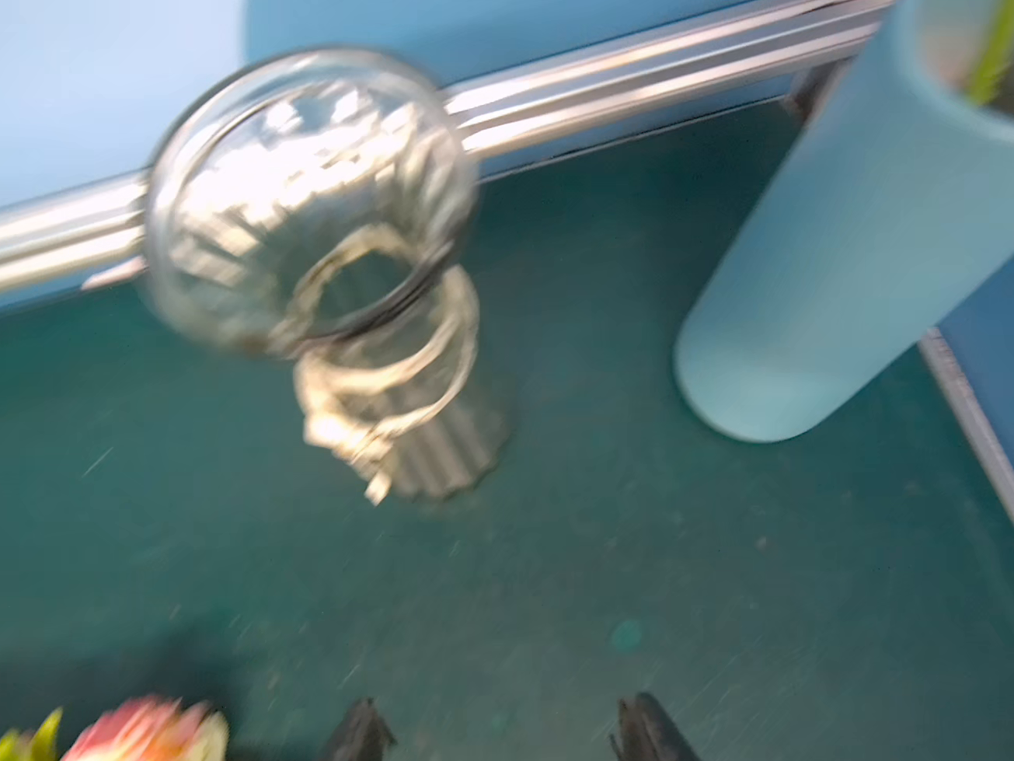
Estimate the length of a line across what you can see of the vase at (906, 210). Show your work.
Actual span ≈ 8.1 cm
Edges: (815, 111), (977, 288)
Span in the image = √((977 − 815)² + (288 − 111)²) = 240 px
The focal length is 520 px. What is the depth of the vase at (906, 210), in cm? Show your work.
Distance = focal length × actual span ÷ span in the image = 520 × 8.1 ÷ 240 = 17.6 cm
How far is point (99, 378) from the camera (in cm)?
39.1
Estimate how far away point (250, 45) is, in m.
0.29
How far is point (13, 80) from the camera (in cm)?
28.5
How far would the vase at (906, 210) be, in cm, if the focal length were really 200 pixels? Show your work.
Distance = focal length × actual span ÷ span in the image = 200 × 8.1 ÷ 240 = 6.8 cm
